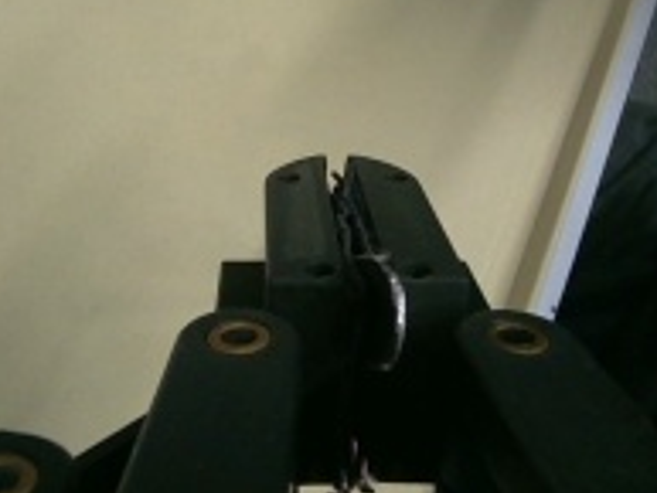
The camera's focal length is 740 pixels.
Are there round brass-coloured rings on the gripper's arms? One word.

Yes

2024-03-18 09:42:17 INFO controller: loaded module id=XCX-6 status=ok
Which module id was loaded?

The loaded module id was XCX-6.

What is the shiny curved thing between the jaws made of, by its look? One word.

Metal

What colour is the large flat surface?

Cream or beige

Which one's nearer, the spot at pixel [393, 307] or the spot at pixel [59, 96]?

spot at pixel [393, 307]

